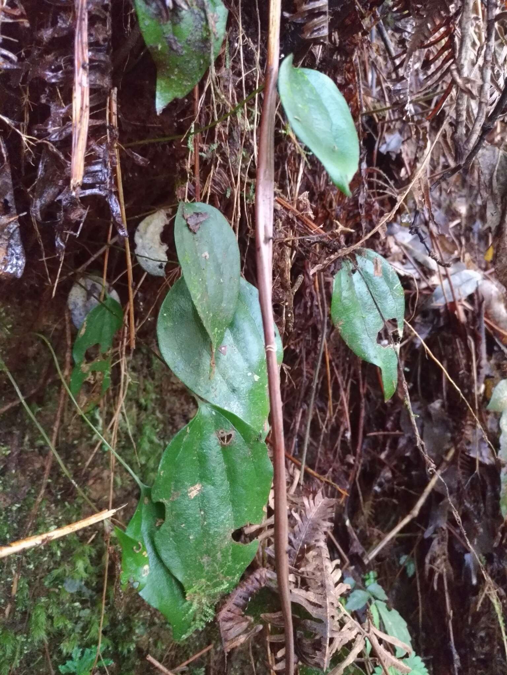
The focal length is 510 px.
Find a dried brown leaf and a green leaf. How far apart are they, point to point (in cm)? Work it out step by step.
Dried brown leaf: at (236, 609), depth ≈ 34.7 cm
Green leaf: at (209, 503), depth ≈ 32.4 cm
Offset in the image plane ≈ 8.1 cm
Depth offset = 34.7 - 32.4 = 2.3 cm
Total distance = √(offset in the image plane² + depth offset²) = √(8.1² + 2.3²) = 8.4 cm
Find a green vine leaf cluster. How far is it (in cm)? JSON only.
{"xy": [214, 439], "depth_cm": 32.7}
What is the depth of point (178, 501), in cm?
32.2
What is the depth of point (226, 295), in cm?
31.3
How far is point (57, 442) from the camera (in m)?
0.424
